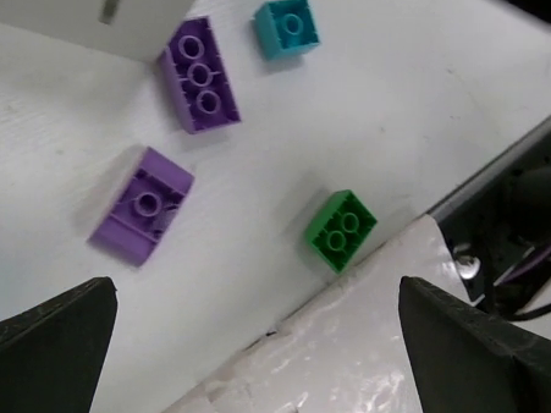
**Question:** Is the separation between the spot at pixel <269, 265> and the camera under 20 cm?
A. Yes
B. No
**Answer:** B. No

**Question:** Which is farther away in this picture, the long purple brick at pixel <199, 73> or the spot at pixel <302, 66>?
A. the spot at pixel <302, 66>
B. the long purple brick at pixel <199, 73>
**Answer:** A. the spot at pixel <302, 66>

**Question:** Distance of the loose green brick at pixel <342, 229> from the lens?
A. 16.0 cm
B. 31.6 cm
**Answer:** B. 31.6 cm

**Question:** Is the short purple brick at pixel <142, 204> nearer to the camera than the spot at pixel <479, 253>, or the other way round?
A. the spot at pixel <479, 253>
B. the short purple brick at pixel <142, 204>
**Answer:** B. the short purple brick at pixel <142, 204>

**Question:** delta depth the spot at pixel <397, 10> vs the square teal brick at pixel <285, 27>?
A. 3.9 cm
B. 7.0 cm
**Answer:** B. 7.0 cm

